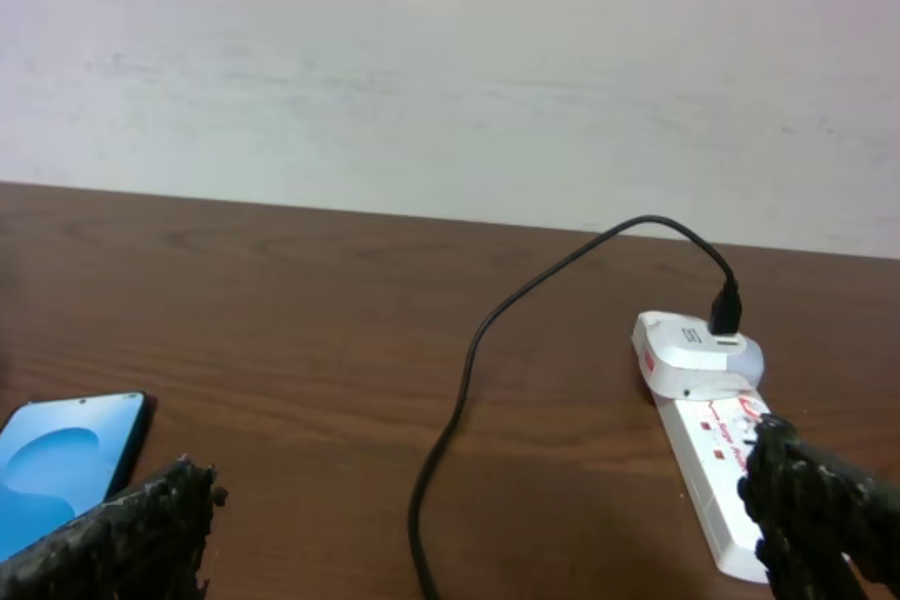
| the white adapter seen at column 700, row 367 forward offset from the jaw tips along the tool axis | 20.2 cm |
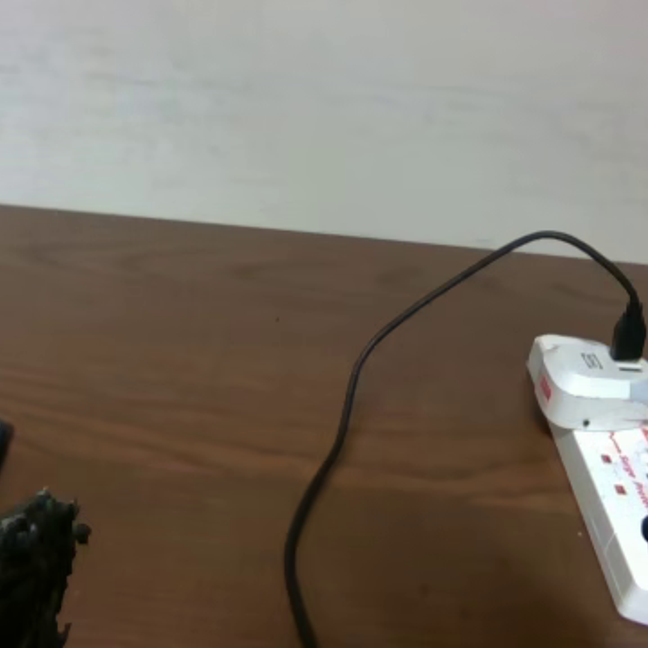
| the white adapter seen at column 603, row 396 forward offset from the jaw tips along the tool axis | 20.3 cm |
